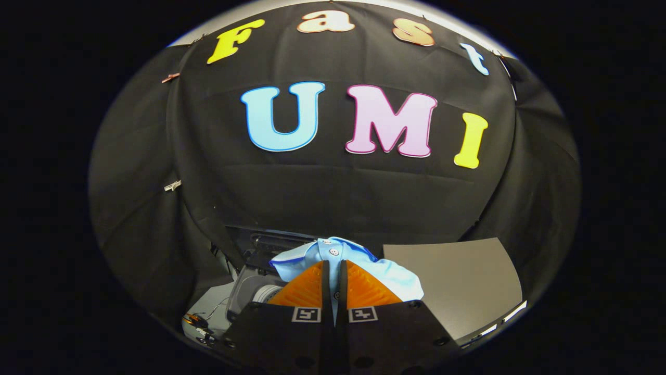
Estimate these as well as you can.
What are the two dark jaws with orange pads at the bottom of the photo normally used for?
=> They are used for gripping and picking up objects.
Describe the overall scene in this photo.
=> A fisheye view shows a gripper with orange pads in front of some light blue fabric and a flat greyish panel. Behind them hangs a black cloth backdrop decorated with colourful cut-out letters. The area outside the round view is black.
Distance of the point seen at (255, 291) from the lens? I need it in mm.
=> In this image, the depth of the point seen at (255, 291) is roughly 486 millimetres.
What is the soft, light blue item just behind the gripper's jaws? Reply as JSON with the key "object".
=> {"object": "piece of fabric"}
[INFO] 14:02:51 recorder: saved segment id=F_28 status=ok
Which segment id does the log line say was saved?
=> F_28
